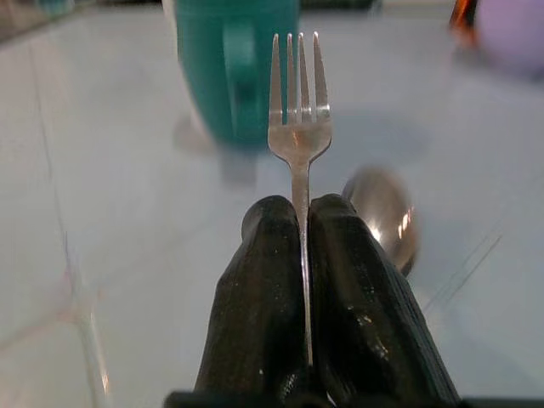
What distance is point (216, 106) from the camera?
20.7cm

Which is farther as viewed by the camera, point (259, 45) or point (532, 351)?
point (259, 45)

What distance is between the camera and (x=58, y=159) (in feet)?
0.80

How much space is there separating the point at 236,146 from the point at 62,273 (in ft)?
0.41

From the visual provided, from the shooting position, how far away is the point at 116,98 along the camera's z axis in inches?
12.92

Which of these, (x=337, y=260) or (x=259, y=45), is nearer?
(x=337, y=260)

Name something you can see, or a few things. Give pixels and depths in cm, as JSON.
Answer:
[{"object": "steel fork", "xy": [300, 139], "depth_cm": 12.1}]

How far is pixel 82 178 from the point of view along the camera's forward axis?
8.80 inches

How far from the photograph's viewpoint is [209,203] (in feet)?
0.65

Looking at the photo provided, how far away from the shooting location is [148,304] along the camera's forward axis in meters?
0.15

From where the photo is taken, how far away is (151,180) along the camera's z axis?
218 mm

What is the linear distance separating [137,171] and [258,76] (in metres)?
0.10

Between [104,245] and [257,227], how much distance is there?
5.19 inches

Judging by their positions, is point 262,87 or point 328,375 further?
point 262,87

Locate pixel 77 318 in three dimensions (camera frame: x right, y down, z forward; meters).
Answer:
(-0.083, 0.050, 0.145)

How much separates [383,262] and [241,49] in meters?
0.15

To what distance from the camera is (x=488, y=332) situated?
131mm

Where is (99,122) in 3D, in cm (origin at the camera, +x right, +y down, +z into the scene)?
(-14.5, -6.5, 28.7)
